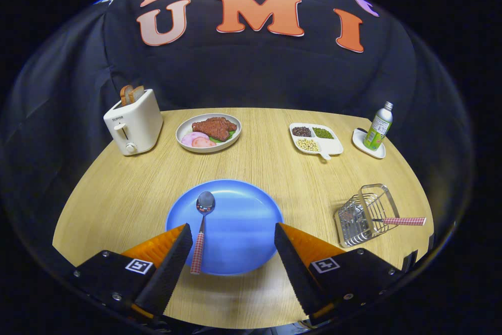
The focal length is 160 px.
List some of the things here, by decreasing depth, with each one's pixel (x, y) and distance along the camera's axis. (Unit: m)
- white oval plate: [185, 128], 0.513 m
- brown cooked meat: [218, 128], 0.478 m
- white saucer: [358, 135], 0.455 m
- white divided tray: [328, 147], 0.407 m
- white toaster: [135, 128], 0.381 m
- metal spoon: [205, 204], 0.295 m
- blue plate: [239, 238], 0.251 m

